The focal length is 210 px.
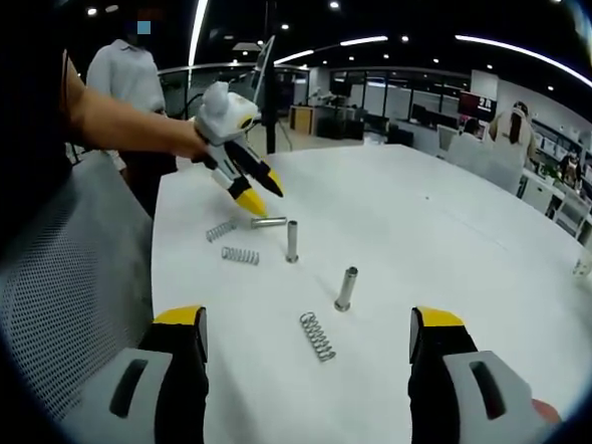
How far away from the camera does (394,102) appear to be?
4.260m

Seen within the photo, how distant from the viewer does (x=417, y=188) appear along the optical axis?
51.4 centimetres

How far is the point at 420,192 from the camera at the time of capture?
1.608 feet

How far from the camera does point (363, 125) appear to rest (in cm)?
421.5

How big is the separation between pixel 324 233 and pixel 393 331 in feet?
0.617

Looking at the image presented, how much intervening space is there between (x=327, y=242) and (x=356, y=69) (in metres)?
6.176

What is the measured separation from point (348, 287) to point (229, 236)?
20.8 centimetres

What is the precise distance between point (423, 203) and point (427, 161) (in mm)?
528

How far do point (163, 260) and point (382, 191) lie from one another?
47.8 centimetres

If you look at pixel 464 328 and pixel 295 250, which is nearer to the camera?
pixel 464 328

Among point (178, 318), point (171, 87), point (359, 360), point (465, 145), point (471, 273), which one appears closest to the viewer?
point (178, 318)

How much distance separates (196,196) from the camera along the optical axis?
45.1 cm

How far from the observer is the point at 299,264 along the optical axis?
0.900ft

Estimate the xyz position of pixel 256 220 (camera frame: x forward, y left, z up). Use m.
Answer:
(0.351, 0.066, 0.003)

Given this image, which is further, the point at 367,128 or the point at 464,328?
the point at 367,128

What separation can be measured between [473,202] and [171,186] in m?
0.858

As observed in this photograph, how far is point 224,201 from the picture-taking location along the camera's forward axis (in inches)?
16.87

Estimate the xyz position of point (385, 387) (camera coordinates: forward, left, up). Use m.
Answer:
(0.132, -0.077, -0.145)

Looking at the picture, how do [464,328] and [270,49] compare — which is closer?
[464,328]

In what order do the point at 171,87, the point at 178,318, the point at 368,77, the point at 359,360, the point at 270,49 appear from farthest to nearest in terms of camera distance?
the point at 368,77
the point at 171,87
the point at 270,49
the point at 359,360
the point at 178,318

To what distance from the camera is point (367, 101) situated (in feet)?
15.615

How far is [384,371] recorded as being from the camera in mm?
146

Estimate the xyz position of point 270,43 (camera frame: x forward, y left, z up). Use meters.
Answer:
(0.442, 0.077, 0.502)
